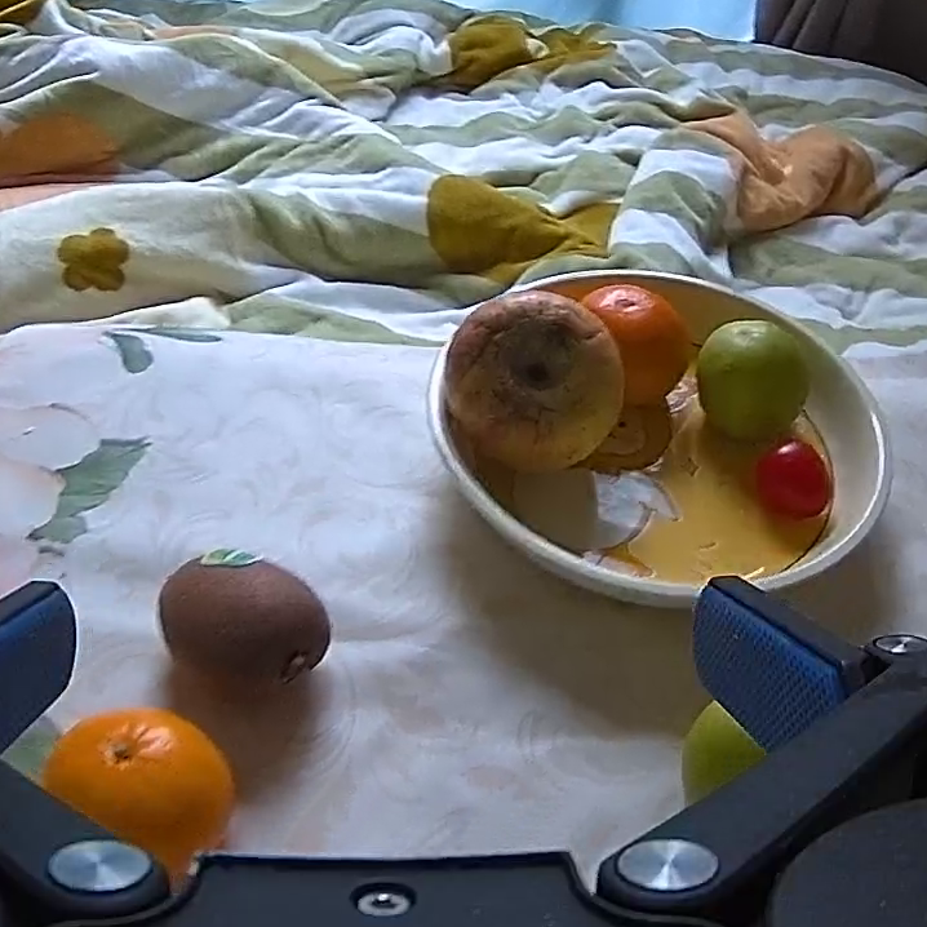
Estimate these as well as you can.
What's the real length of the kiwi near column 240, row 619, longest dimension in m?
roughly 0.06 m
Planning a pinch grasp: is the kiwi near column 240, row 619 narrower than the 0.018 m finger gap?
nope
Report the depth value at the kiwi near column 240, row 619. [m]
roughly 0.30 m
